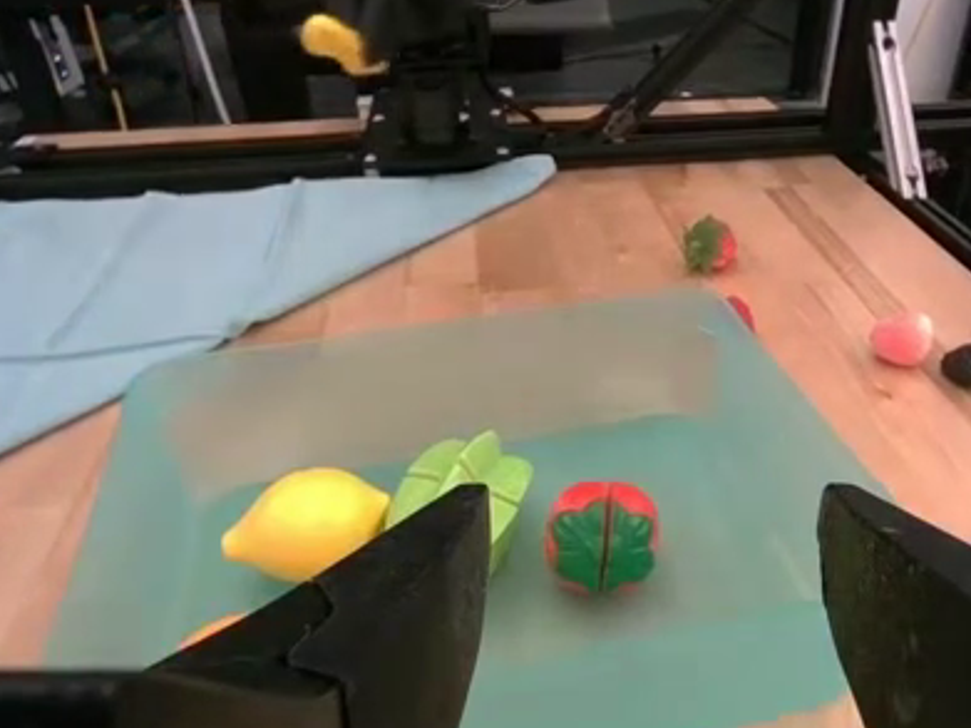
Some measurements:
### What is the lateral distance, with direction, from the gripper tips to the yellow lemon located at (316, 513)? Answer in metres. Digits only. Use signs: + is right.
-0.111

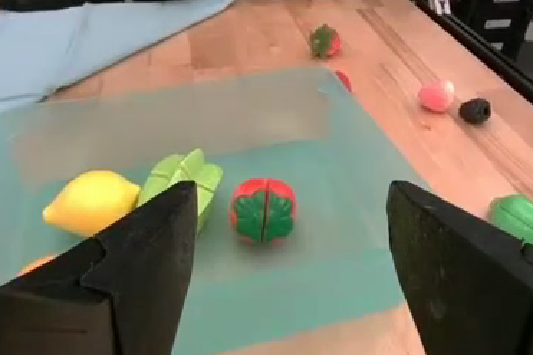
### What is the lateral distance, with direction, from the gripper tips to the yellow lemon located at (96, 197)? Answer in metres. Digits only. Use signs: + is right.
-0.111

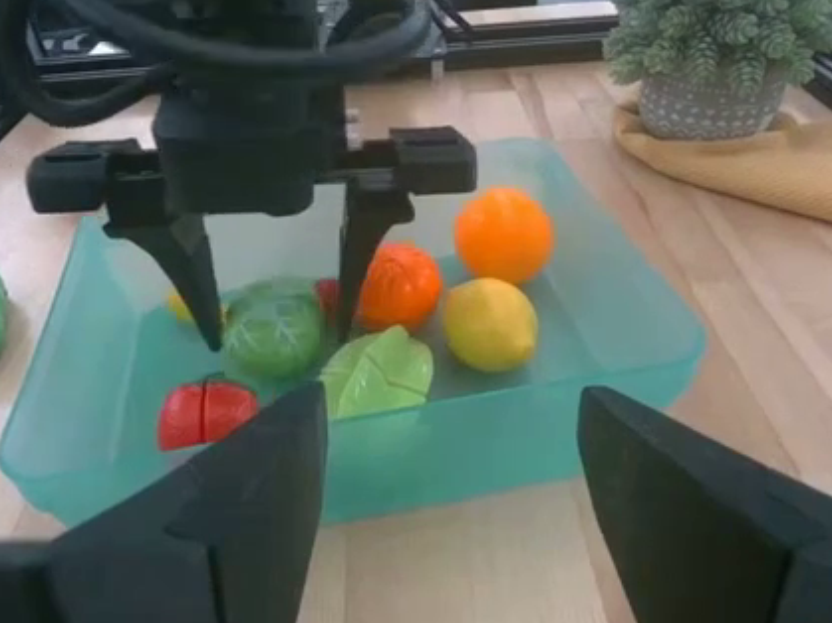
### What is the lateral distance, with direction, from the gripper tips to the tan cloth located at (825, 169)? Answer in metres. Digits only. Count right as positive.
0.257

